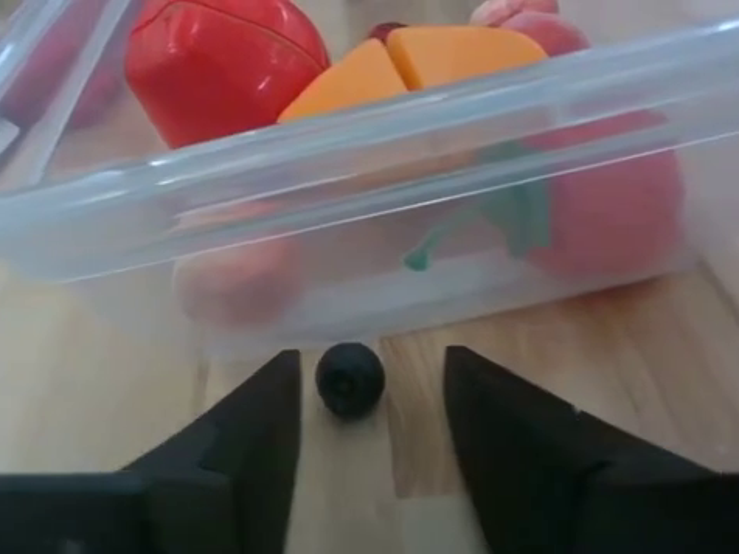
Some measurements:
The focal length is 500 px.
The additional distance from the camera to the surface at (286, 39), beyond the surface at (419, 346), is 24 millimetres.
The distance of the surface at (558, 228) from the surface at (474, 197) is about 22 millimetres.
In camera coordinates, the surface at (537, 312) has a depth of 112 millimetres.
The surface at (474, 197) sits 83 millimetres from the camera.
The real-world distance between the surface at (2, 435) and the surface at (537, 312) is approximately 128 millimetres.
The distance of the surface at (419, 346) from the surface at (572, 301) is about 34 millimetres.
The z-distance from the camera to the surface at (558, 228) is 95 millimetres.
